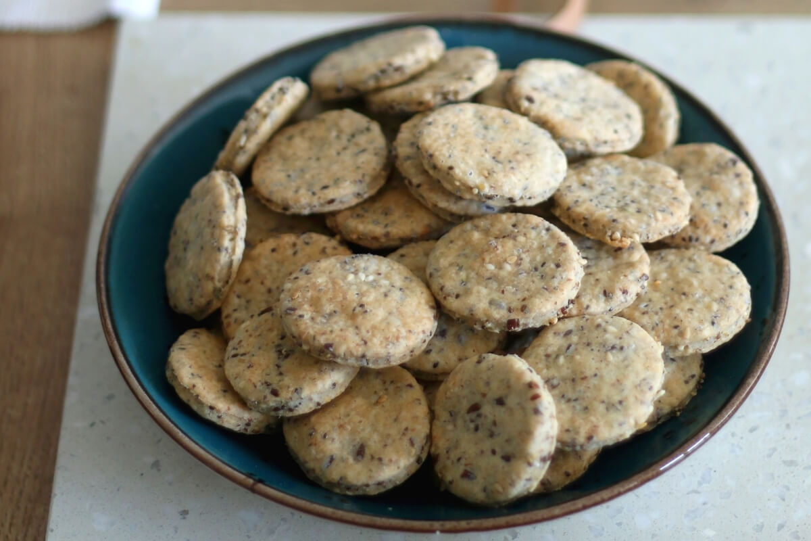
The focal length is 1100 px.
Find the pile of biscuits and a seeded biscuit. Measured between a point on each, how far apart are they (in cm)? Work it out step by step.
Pile of biscuits: at (457, 265), depth ≈ 38.5 cm
Seeded biscuit: at (358, 310), depth ≈ 37.1 cm
Offset in the image plane ≈ 3.7 cm
Depth offset = 38.5 − 37.1 = 1.4 cm
Total distance = √(offset in the image plane² + depth offset²) = √(3.7² + 1.4²) = 4.0 cm
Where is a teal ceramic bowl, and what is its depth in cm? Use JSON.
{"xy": [413, 498], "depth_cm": 36.6}
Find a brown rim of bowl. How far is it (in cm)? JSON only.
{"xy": [441, 525], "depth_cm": 34.0}
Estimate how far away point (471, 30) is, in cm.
48.7
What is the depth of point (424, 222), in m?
0.408
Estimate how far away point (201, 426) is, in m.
0.372
